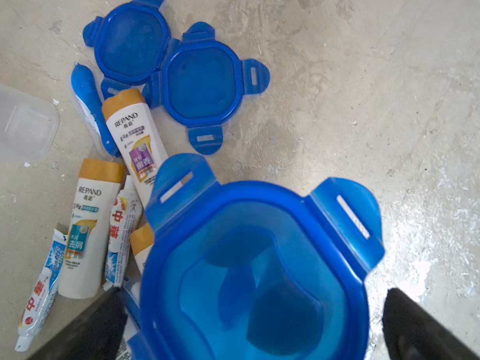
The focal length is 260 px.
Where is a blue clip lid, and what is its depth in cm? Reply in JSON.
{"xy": [254, 318], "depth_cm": 9.8}
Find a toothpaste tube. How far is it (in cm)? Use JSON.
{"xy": [46, 288], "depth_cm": 25.3}
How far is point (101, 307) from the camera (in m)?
0.082
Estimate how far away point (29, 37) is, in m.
0.310
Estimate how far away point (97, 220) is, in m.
0.243
